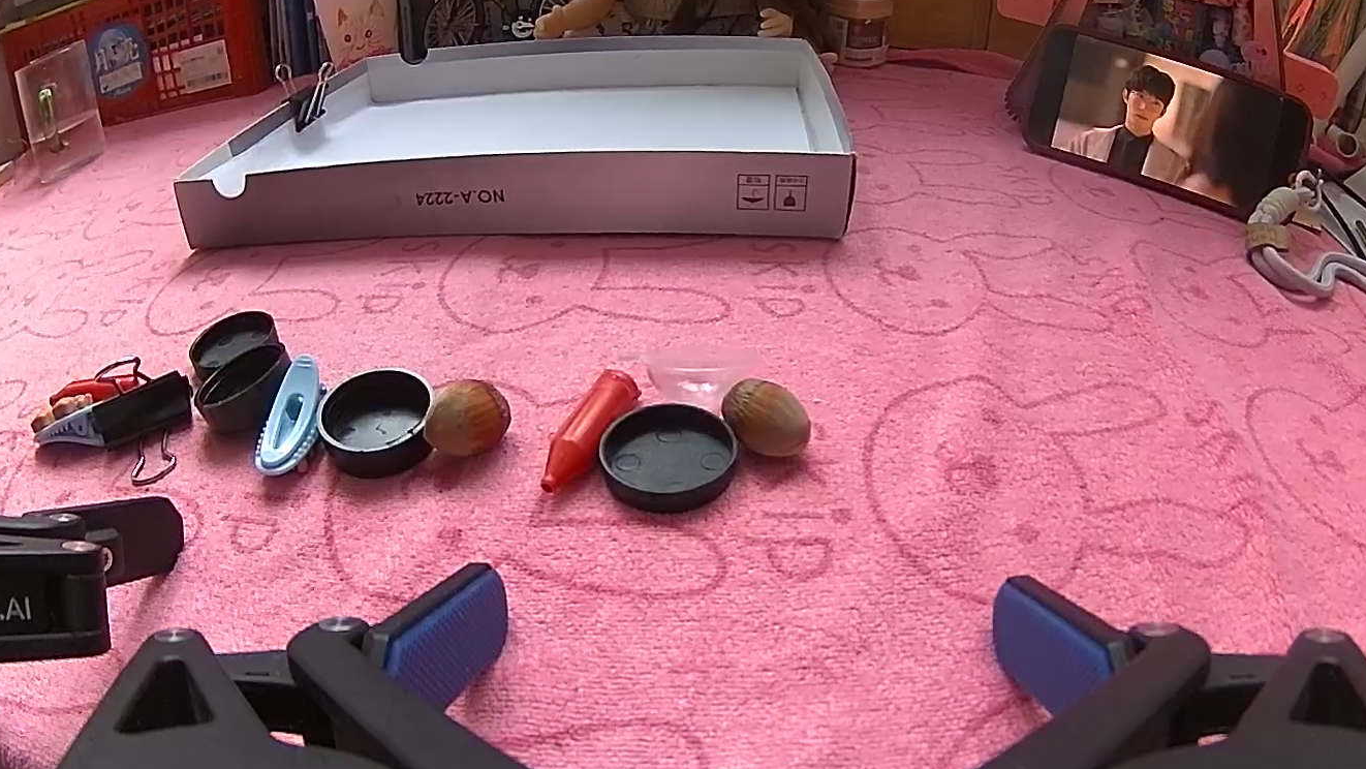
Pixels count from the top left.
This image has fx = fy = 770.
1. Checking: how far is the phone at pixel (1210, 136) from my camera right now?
It's about 359 mm away.
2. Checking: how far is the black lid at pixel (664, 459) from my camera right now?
It's about 193 mm away.
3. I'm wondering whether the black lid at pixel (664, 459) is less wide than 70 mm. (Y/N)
Y.
